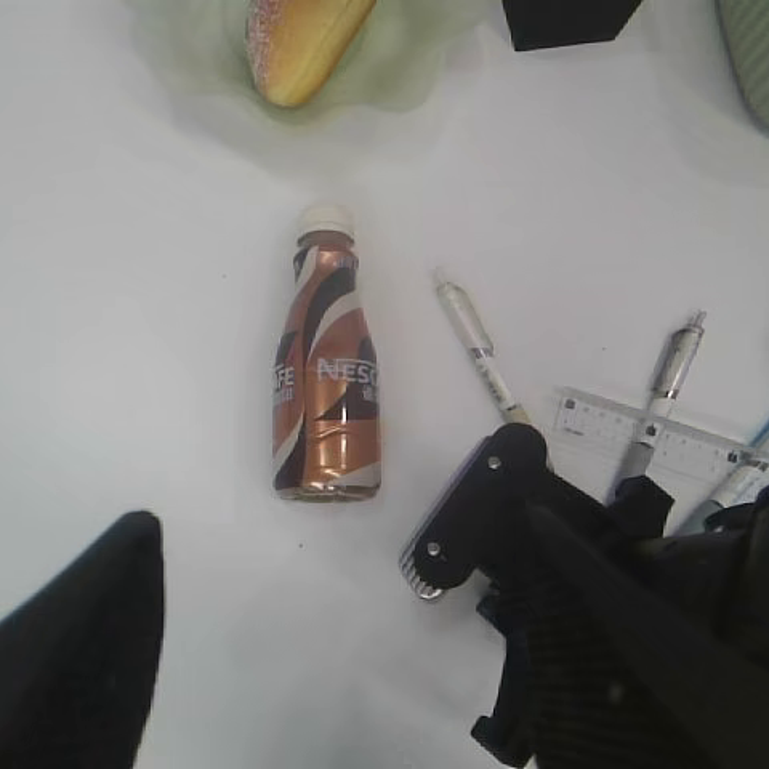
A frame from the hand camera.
Relative to the camera, the pen at [684, 343] sits at a depth of four hundred seventy-nine millimetres.
Measured along the approach axis, the fingertips are short of the bottle at [326, 383] by two hundred seventy-one millimetres.
The TCP must translate sideways to align with the bottle at [326, 383], by two millimetres to the left.
